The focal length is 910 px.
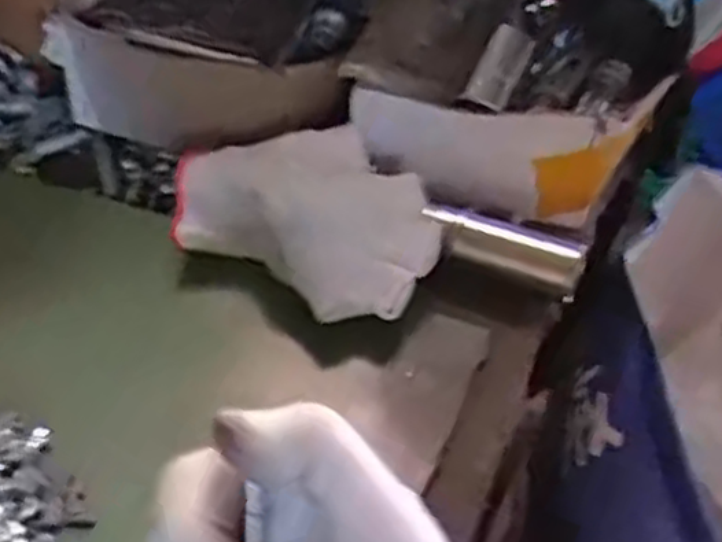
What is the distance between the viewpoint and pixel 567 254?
16.32 inches

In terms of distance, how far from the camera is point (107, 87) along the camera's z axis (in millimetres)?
466

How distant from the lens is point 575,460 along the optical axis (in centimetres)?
56.8

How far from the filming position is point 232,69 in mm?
442

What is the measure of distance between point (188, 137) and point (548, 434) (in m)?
0.295

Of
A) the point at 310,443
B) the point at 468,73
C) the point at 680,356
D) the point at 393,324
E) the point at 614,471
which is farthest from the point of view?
the point at 680,356

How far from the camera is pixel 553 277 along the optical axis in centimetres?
41.7

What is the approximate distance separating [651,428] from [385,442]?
0.725 ft

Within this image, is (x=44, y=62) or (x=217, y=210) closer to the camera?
(x=217, y=210)

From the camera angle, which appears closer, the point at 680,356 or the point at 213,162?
the point at 213,162

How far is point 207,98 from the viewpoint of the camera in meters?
0.454

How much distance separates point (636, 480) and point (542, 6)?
0.273m

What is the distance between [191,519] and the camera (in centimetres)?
24.0

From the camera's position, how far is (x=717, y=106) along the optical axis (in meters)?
0.974

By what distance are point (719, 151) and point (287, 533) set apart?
2.994 ft

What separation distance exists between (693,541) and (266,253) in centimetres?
29.7

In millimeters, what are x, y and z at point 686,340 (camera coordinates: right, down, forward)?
(238, 52, 690)

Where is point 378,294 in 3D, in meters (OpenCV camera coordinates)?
(0.007, 0.010, 0.389)

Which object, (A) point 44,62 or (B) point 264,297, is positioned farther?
(A) point 44,62

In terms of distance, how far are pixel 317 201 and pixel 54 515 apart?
0.169 meters

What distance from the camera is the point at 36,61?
0.501 m

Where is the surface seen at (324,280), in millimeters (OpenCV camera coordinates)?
(-16, 4, 387)

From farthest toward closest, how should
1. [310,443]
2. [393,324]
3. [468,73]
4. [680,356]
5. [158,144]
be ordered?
[680,356] > [158,144] > [468,73] > [393,324] > [310,443]
